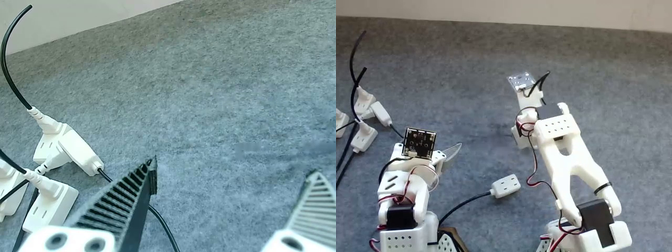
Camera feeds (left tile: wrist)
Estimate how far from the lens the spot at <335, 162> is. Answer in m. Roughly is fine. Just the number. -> 0.19
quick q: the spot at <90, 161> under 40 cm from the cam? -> Yes
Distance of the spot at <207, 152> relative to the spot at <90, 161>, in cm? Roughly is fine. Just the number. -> 11
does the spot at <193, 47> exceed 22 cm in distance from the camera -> Yes
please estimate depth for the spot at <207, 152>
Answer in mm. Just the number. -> 221
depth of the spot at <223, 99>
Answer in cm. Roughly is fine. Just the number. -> 25
